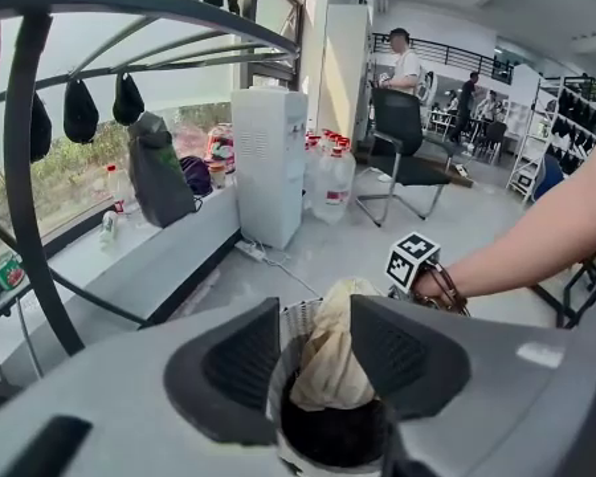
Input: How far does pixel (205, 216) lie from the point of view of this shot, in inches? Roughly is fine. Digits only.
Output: 34
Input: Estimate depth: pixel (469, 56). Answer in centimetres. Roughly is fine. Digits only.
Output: 332
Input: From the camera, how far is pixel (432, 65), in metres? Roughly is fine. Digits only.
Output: 4.06
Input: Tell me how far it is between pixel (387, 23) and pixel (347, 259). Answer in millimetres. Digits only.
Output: 7771
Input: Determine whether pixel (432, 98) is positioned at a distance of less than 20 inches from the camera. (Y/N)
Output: N
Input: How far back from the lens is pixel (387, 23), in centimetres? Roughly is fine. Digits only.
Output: 372
